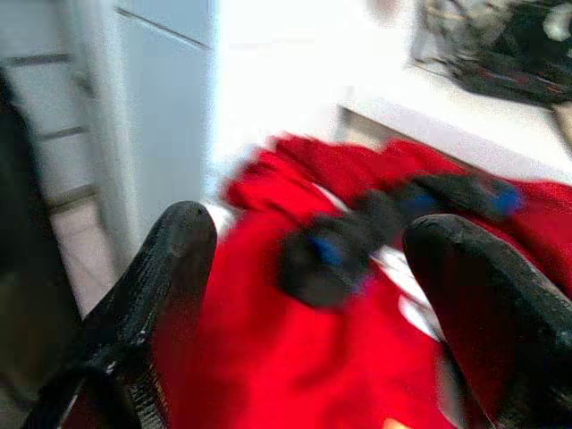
### Checking: how far is the surface at column 189, row 164 from my camera right now (cm)? A rough figure will do. Answer in JSON.
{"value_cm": 35}

### Checking: how far is the surface at column 412, row 315 from my camera right now (cm)? A rough figure will do. Answer in JSON.
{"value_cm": 22}

### how far is the surface at column 189, row 164 from the surface at column 412, row 315 in real life
Measure in cm. A rough figure will do. Answer in JSON.
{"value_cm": 24}

### Let me know the depth of the surface at column 382, row 273. Measure in cm. A rough figure will do. Answer in JSON.
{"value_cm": 24}

### For this image, is the camera closer to the surface at column 183, row 108 or not, when compared with the surface at column 377, row 222? Answer in JSON.
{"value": false}

### quick q: the surface at column 307, row 210 under 20 centimetres from the cam? Answer in JSON.
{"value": false}

### Camera distance of the surface at column 347, row 220 (cm)? A rough figure will do. Answer in JSON.
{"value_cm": 22}

